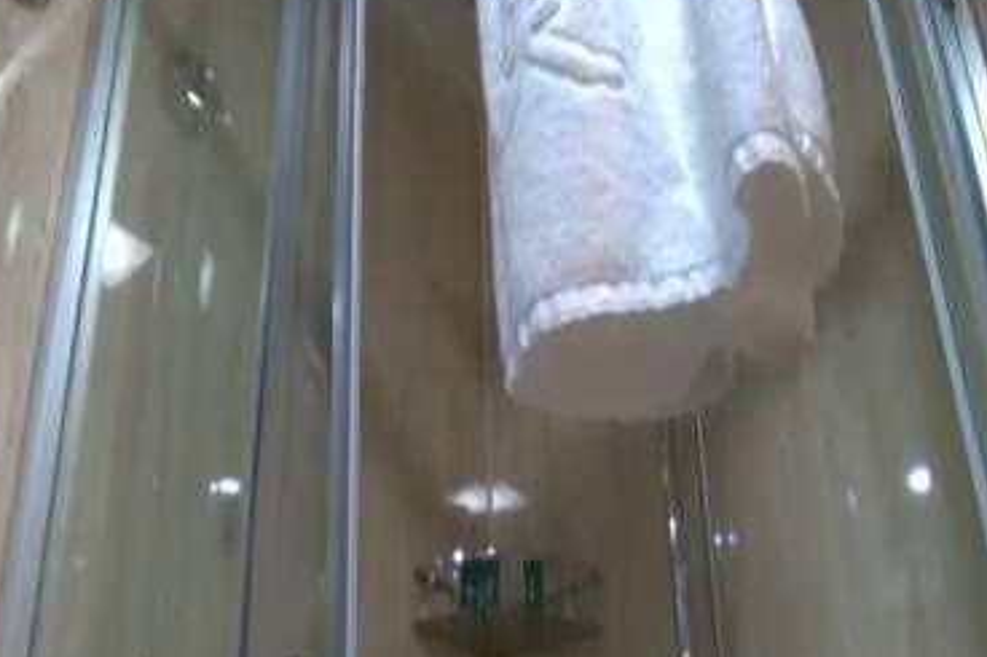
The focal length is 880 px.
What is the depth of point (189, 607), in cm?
73.9
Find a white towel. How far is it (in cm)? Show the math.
Position in the image: (666, 215)
Endpoints: (487, 108), (819, 87)
Span in the image = sqrt((819 - 487)^2 + (108 - 87)^2) = 333 px
Physical span ≈ 20.6 cm
Distance from the camera = focal length * physical span / span in the image = 880 * 20.6 / 333 = 54.4 cm
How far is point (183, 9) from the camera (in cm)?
114.3
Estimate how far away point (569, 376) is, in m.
0.55
